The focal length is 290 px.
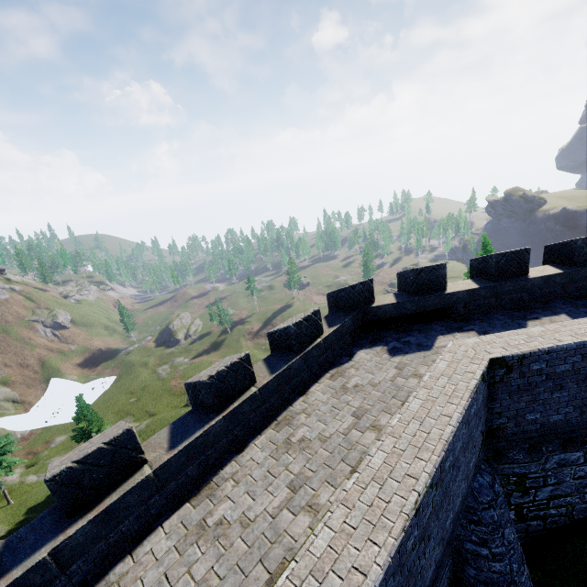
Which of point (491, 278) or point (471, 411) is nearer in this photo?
point (471, 411)

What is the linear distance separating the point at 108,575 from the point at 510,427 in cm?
917

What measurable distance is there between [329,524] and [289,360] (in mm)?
4379

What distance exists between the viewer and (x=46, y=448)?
158 feet

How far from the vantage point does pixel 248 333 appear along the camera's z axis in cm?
7994

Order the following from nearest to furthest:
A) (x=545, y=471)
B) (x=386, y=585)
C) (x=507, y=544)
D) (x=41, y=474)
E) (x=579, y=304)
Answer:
1. (x=386, y=585)
2. (x=507, y=544)
3. (x=545, y=471)
4. (x=579, y=304)
5. (x=41, y=474)

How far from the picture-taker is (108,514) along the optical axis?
198 inches

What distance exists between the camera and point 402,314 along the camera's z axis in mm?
10789

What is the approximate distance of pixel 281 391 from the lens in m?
7.95

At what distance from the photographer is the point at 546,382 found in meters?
7.11

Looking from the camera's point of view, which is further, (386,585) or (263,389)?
(263,389)

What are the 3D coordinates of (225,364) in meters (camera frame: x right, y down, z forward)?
(-1.62, 1.68, 6.94)

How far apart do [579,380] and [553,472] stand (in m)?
3.77

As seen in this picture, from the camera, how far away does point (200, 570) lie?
480 centimetres

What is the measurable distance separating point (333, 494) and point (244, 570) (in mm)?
1870

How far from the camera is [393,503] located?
423 cm

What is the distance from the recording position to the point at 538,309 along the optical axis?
34.1ft

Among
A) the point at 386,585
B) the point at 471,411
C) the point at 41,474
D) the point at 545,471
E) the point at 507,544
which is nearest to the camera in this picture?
the point at 386,585

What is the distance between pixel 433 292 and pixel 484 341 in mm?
3648

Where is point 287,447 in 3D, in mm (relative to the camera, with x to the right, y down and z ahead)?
(-138, 3562, 6805)

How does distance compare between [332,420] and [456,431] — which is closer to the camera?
[456,431]

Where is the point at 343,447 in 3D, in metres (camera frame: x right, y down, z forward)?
(1.11, 3.41, 6.52)

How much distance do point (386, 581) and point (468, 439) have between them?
3.49 metres
